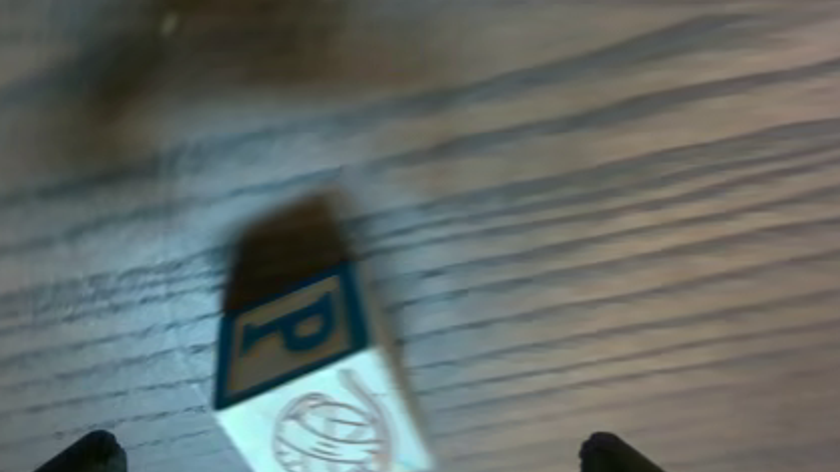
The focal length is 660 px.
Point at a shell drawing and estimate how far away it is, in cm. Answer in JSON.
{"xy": [332, 440], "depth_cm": 10.9}
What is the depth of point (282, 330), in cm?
11.7
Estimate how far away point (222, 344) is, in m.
0.122
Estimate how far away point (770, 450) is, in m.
0.167
